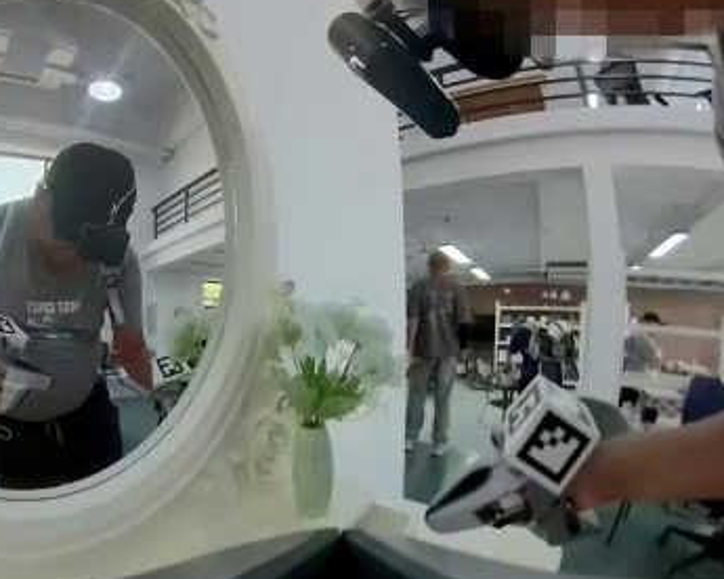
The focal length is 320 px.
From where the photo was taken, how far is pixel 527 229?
12.111ft

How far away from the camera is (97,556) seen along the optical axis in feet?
0.61

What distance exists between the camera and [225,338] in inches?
16.84

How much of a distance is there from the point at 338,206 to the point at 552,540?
2.336 ft

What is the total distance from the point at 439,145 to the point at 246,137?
253.6 centimetres

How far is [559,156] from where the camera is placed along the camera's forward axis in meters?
2.30

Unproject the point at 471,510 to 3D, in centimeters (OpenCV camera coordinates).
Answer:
(11.4, 20.9, 25.4)

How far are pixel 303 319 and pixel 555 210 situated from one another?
3418 mm

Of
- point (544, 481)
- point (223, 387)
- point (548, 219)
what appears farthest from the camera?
point (548, 219)

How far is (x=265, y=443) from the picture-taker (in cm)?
43.7

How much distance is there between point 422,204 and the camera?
128.21 inches

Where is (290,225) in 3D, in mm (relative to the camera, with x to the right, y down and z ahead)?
(-125, -117, 572)

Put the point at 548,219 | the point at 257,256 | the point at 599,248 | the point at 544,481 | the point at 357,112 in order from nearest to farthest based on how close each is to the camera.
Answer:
the point at 544,481 < the point at 257,256 < the point at 357,112 < the point at 599,248 < the point at 548,219

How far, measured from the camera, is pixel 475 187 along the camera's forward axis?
2.80 meters

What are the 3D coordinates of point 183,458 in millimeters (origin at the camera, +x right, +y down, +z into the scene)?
(-213, 192, 303)

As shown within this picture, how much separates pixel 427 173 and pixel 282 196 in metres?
2.49

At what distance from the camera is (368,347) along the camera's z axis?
0.40 metres

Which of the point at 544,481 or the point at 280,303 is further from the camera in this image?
the point at 280,303

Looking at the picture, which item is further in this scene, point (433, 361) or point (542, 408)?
point (433, 361)

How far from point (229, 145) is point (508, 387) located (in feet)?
12.30

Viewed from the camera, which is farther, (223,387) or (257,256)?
(257,256)

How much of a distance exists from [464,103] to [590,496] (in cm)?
324.7

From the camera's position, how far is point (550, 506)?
0.23 m
